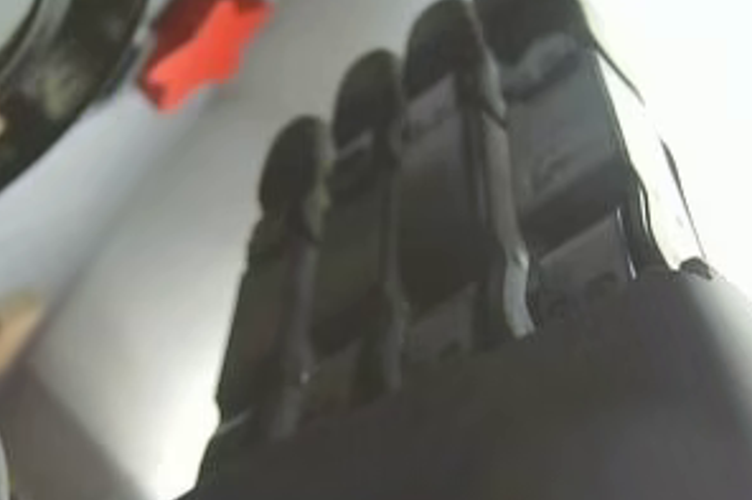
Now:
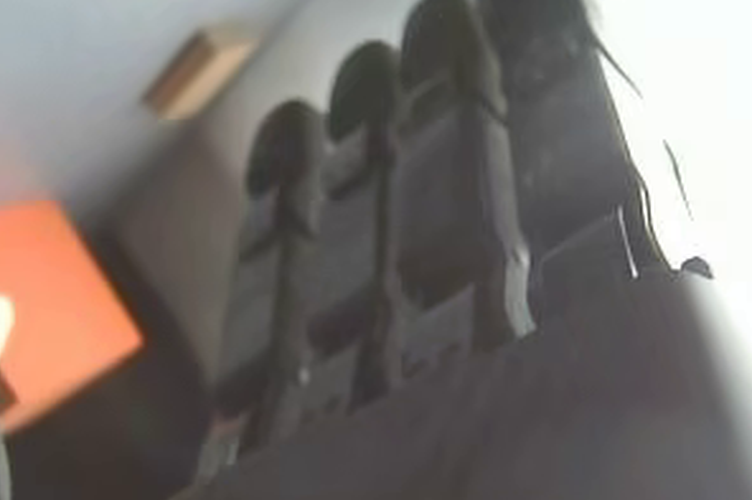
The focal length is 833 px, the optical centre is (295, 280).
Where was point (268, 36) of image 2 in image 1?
[58, 299]
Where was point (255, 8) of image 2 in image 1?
[39, 277]
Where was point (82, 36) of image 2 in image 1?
out of view
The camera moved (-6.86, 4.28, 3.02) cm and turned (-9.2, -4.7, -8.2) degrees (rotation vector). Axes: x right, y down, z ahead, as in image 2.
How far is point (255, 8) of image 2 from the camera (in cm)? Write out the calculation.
Same point in image 1: (39, 277)
Lens distortion: small
With the camera's turn undone = (39, 277) rotated by (9.2, 4.7, 8.2) degrees = (121, 112)
Shift in x = 121 - 255 = -134 px
Pixels from centre = 121 - 295 = -174 px
Depth = (focal length × move right - pixels from centre × move ahead) / shift = (833 × (-6.86) - (-174) × 3.02) / (-134) = (-5714.38 - (-525.48)) / (-134) = -5188.9 / (-134) = 38.7 cm
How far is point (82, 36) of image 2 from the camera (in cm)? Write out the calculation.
Same point in image 1: out of view, so can't triangulate
Depth by eye ≈ 32.0 cm
